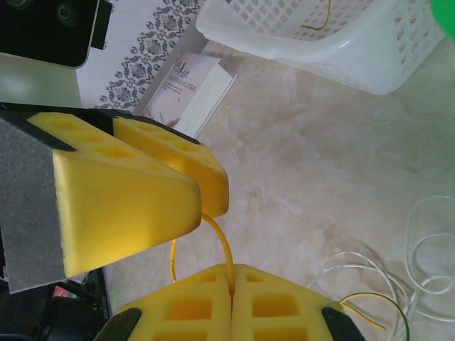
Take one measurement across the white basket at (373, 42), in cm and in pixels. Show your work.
Real size ≈ 15.7 cm
Opposite edges: (231, 47), (434, 47)
Apparent size = 434 − 231 = 203 px
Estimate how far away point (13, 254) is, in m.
0.083
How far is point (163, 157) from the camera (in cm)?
11.0
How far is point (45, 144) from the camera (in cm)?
7.0
